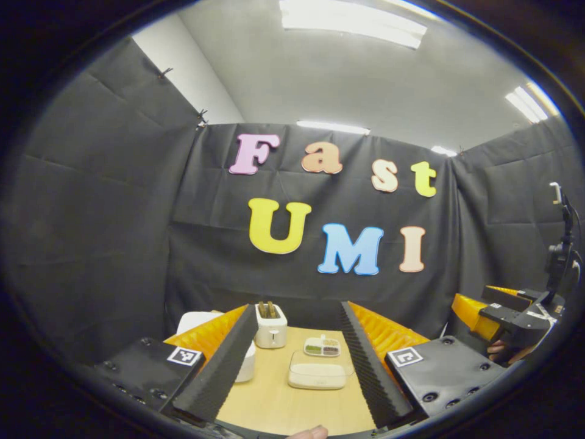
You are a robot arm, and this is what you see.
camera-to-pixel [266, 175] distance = 116.9 cm.
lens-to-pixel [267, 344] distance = 66.9 cm.
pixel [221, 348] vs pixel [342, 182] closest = Pixel [221, 348].
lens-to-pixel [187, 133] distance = 115.3 cm.
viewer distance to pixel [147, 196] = 86.7 cm.
